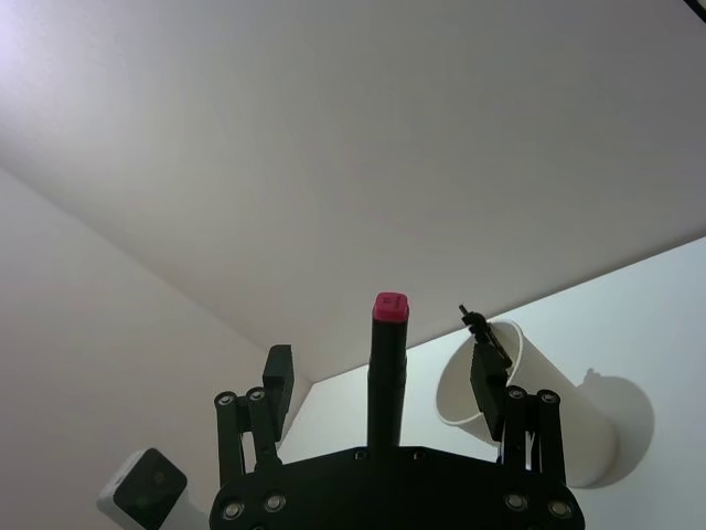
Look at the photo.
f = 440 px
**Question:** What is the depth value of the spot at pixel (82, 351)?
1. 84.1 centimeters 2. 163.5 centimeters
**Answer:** 1. 84.1 centimeters

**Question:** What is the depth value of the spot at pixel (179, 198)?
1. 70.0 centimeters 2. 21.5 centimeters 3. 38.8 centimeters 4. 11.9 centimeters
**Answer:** 1. 70.0 centimeters

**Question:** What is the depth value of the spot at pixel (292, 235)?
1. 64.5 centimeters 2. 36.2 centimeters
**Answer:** 1. 64.5 centimeters

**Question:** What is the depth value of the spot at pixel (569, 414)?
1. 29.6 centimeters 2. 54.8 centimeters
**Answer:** 1. 29.6 centimeters

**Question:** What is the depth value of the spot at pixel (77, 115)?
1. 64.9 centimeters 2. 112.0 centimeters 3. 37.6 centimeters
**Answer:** 1. 64.9 centimeters

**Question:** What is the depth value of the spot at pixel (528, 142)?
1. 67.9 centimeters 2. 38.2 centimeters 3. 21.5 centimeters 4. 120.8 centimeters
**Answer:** 2. 38.2 centimeters

